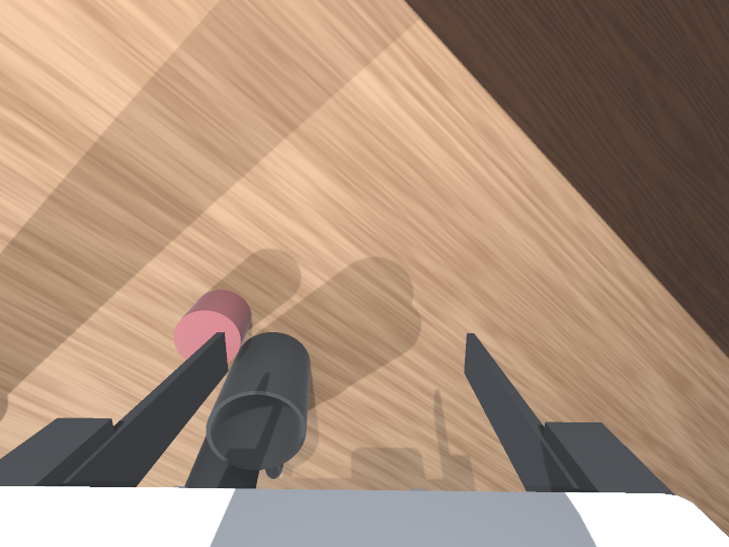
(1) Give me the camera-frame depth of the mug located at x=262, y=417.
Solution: Somewhere near 30.3cm.
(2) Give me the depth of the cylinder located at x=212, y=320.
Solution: Somewhere near 26.0cm.
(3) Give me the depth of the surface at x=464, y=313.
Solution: Somewhere near 33.2cm.
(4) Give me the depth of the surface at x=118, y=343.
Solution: Somewhere near 30.3cm.
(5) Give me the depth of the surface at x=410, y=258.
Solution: Somewhere near 30.9cm.
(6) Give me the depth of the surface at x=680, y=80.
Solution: Somewhere near 118.3cm.
